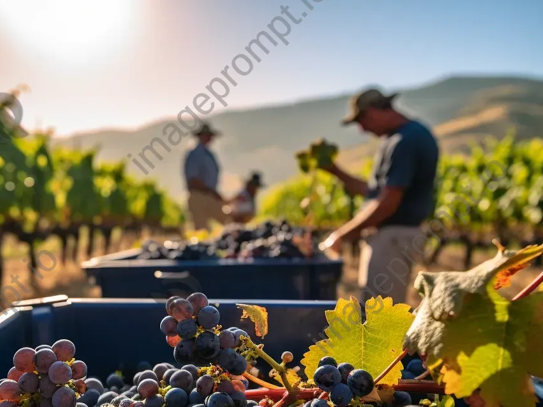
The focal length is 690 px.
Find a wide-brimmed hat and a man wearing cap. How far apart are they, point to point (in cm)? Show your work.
Wide-brimmed hat: pixel (367, 103), depth ~ 366.8 cm
Man wearing cap: pixel (388, 197), depth ~ 348.9 cm
Gap in the image plane ~ 51.4 cm
Depth gap = 366.8 - 348.9 = 17.9 cm
Total distance = sqrt(gap in the image plane**2 + depth gap**2) = sqrt(51.4**2 + 17.9**2) = 54.4 cm
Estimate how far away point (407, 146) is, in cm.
343.6
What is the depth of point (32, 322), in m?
1.97
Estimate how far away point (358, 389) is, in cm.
160.3
